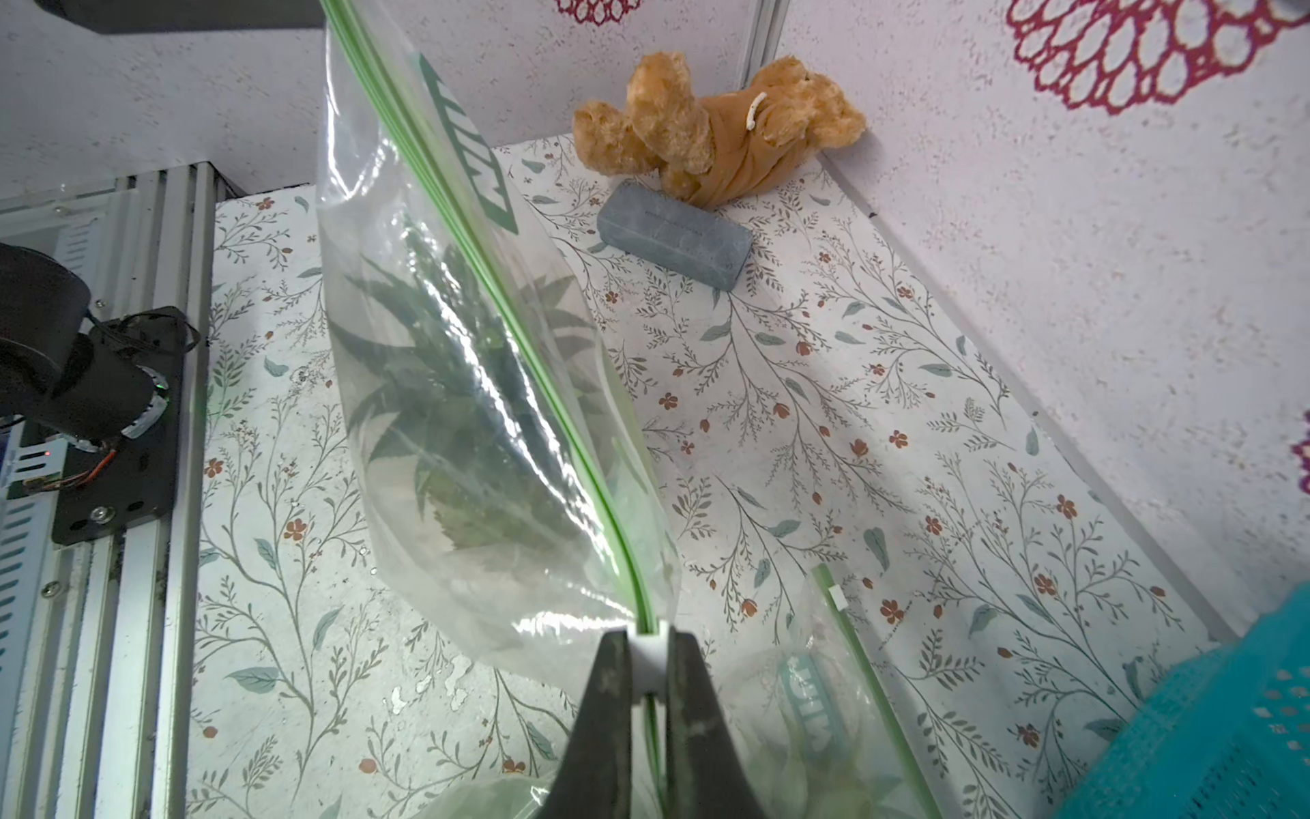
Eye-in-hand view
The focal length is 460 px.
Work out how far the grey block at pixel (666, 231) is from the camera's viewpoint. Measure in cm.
48.6cm
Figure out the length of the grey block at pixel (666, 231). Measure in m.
0.162m
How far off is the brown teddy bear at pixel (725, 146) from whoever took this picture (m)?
0.469m
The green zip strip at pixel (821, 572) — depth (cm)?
32.8cm
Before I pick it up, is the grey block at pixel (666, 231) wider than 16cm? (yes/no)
No
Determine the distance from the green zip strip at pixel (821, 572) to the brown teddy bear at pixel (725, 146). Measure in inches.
15.3in
